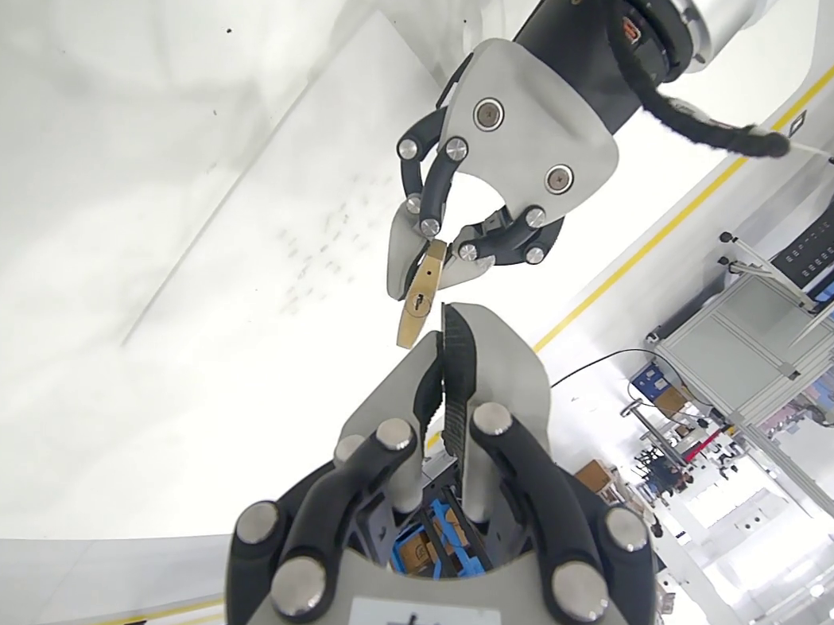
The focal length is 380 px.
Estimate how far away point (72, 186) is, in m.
0.20
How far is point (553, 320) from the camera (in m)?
2.15
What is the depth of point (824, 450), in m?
2.56
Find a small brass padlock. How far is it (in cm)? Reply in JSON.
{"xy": [417, 296], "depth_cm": 17.3}
